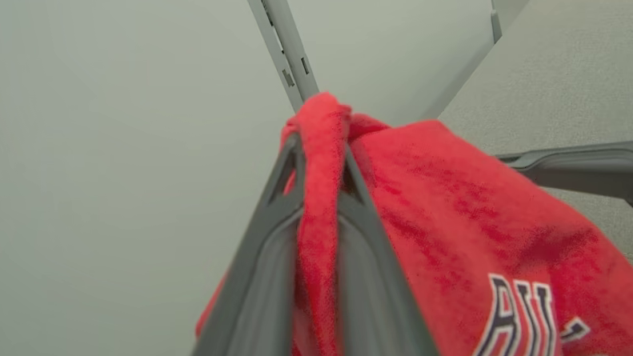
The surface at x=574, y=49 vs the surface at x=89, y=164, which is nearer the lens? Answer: surface at x=89, y=164
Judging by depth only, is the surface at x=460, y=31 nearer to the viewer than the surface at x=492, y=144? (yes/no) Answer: No.
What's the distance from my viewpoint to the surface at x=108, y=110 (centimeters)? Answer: 52.1
